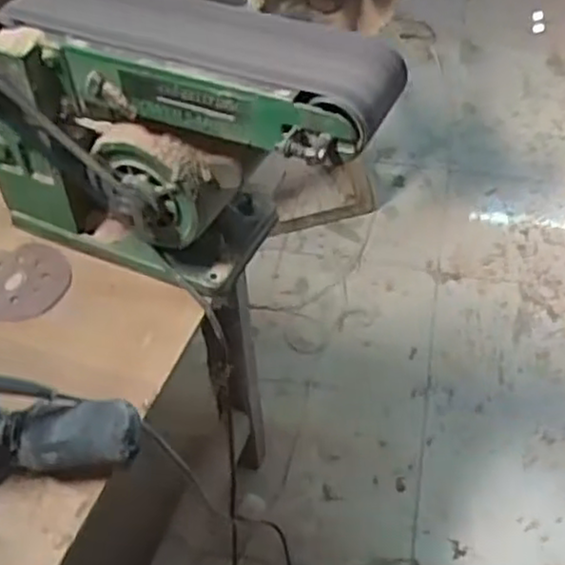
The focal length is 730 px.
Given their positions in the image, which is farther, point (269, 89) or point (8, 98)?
point (8, 98)

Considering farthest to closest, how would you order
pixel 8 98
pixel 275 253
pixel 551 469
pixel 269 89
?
1. pixel 275 253
2. pixel 551 469
3. pixel 8 98
4. pixel 269 89

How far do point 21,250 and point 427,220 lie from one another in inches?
47.46

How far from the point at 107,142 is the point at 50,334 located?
8.30 inches

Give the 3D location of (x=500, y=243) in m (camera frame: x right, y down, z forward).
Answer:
(0.546, -0.096, 1.820)

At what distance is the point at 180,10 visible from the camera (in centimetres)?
69.6

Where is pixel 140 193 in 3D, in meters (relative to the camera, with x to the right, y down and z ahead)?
(-0.143, -0.089, 0.737)

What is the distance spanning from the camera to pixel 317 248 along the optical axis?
1.774 meters

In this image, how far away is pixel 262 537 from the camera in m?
1.287

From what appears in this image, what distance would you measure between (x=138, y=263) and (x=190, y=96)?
0.796 feet

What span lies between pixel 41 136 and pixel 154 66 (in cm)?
15.9

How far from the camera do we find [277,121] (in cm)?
63.0

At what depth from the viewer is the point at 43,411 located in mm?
642

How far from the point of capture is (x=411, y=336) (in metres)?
1.638

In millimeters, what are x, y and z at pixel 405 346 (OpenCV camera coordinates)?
(276, 144, 1618)

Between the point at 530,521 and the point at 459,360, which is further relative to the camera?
the point at 459,360

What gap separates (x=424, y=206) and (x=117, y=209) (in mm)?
1268

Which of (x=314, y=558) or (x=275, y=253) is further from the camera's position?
(x=275, y=253)

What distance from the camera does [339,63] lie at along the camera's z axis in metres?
0.630

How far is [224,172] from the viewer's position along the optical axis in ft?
2.405

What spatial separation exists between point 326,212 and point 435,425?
619 mm

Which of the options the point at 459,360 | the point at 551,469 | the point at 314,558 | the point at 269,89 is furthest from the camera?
the point at 459,360

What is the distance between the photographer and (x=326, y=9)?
1.209 metres
